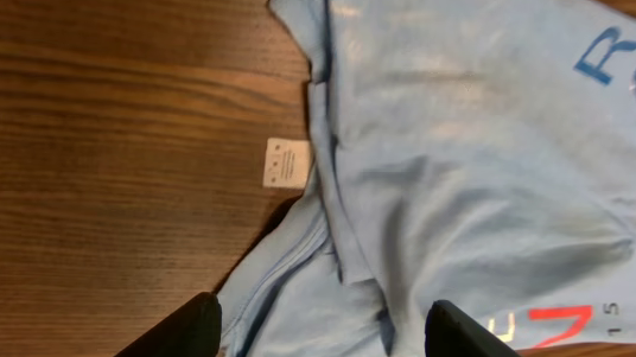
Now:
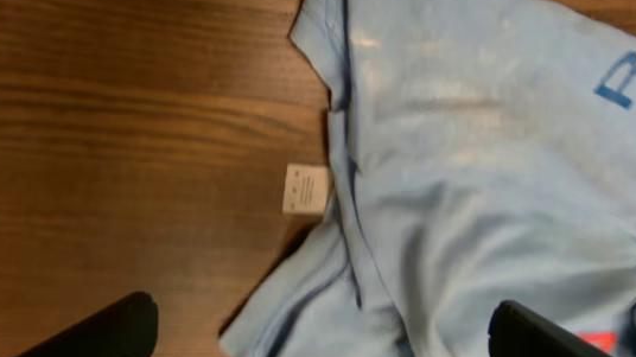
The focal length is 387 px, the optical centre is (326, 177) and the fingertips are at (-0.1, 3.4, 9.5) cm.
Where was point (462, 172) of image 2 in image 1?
[443, 147]
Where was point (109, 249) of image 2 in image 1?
[85, 225]
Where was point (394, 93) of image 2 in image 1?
[375, 64]
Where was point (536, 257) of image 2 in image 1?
[516, 233]
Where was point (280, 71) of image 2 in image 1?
[260, 41]
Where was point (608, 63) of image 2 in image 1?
[589, 38]
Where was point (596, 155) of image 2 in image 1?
[576, 131]
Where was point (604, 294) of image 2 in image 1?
[581, 268]
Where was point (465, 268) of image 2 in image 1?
[445, 243]
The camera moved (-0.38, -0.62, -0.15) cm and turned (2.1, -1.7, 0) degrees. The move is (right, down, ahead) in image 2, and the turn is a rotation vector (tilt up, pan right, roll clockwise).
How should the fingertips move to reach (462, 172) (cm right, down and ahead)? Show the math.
In image 1: (443, 147)
Lens distortion: small
Corrected for the turn = (443, 147) rotated by (-2.1, 1.7, 0) degrees = (455, 161)
Disparity in y = 161 - 172 = -11 px
Pixels from centre = 161 - 177 = -16 px
Depth = (focal length · move down - pixels from centre · move ahead) / disparity = (387 · (-0.62) - (-16) · (-0.15)) / (-11) = (-239.94 - 2.4) / (-11) = -242.34 / (-11) = 22.0 cm
Right of the camera = (x - centre x) · depth / focal length = (462 - 326) · 22.0 / 387 = 7.7 cm
Down from the camera = (y - centre y) · depth / focal length = (172 - 177) · 22.0 / 387 = -0.3 cm
Offset = (right, down, depth) - fingertips = (7.7, -0.3, 22.0) - (-0.1, 3.4, 9.5) = (7.8, -3.7, 12.5) cm
Would the fingertips close on that exact spot? no
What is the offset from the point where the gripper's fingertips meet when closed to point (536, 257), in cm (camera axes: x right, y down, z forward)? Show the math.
In image 1: (516, 233)
Lens distortion: small
Corrected for the turn = (516, 233) rotated by (-2.1, 1.7, 0) degrees = (532, 249)
Disparity in y = 249 - 257 = -8 px, too small to triangulate
Depth ≈ 22.7 cm
Right of the camera = (x - centre x) · depth / focal length = (536 - 326) · 22.7 / 387 = 12.3 cm
Down from the camera = (y - centre y) · depth / focal length = (257 - 177) · 22.7 / 387 = 4.7 cm
Offset = (right, down, depth) - fingertips = (12.3, 4.7, 22.7) - (-0.1, 3.4, 9.5) = (12.4, 1.3, 13.2) cm
Would the fingertips close on that exact spot? no
